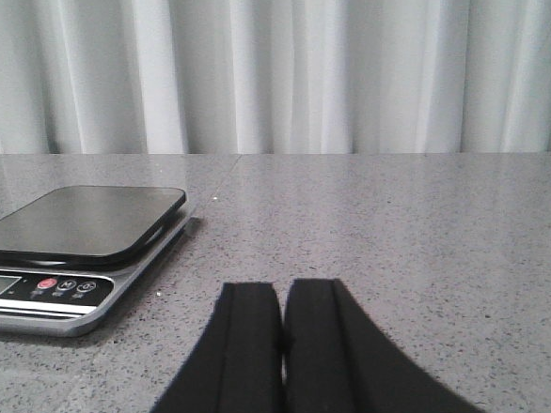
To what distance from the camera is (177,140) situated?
0.758m

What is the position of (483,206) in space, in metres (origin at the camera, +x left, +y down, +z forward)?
(-0.221, 0.000, 0.497)

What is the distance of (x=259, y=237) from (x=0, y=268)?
211mm

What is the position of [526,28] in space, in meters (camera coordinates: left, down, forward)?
(-0.334, -0.238, 0.617)

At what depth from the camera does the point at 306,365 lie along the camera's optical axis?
0.264ft

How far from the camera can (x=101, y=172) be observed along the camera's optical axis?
0.657 meters

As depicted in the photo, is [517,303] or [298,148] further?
[298,148]

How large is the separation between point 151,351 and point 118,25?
23.74 inches

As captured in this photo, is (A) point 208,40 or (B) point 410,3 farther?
(A) point 208,40

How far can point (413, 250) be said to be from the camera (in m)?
0.410

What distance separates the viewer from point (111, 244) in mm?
352

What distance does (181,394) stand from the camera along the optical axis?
70 mm

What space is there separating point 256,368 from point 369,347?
0.020 meters

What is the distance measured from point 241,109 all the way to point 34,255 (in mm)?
450

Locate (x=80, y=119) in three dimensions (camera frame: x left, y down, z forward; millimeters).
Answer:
(318, -142, 752)

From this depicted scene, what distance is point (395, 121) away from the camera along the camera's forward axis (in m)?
0.705

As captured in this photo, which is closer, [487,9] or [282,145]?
[487,9]

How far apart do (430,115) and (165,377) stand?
553 mm

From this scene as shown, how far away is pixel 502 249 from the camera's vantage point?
408 millimetres

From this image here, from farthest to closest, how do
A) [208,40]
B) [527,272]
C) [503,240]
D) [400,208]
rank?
[208,40] > [400,208] > [503,240] > [527,272]

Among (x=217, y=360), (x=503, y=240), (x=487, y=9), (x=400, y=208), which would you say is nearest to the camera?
(x=217, y=360)

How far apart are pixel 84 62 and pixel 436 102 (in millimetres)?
545

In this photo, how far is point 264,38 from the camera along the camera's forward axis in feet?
2.306
